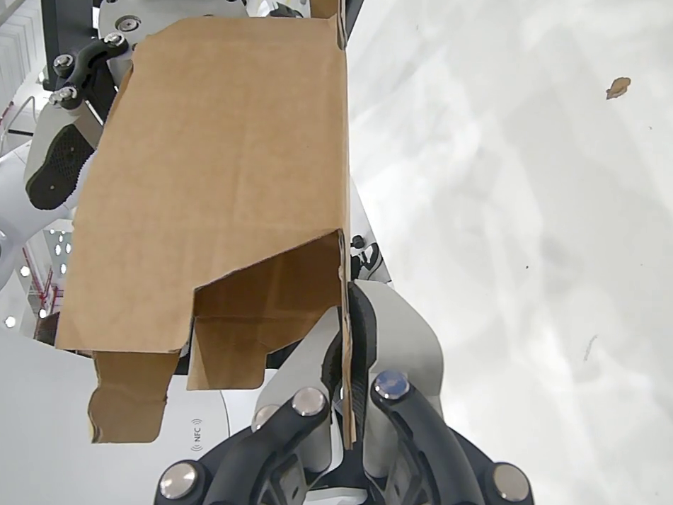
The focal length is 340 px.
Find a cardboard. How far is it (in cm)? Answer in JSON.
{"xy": [213, 212], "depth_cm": 9.7}
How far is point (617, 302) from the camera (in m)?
0.19
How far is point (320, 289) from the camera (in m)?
0.17
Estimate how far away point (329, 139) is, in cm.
11.0
